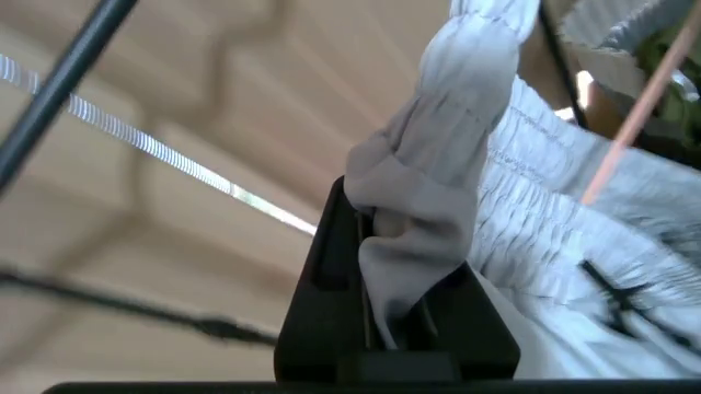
<question>What's the depth to the surface at (210, 238)? Roughly is fine. Answer in a sentence.</question>
<answer>I'd say 68 centimeters.</answer>
<question>what depth is the surface at (690, 134) at
Roughly is fine. Tell me briefly.</question>
<answer>65 centimeters.</answer>
<question>Distance of the surface at (116, 276) from the lens? Roughly is fine. Answer in a sentence.</question>
<answer>The camera is 55 centimeters from the surface at (116, 276).</answer>
<question>What depth would a depth sensor at the camera report for the surface at (205, 311)? Roughly is fine. Answer in a sentence.</question>
<answer>It's about 66 centimeters away.</answer>
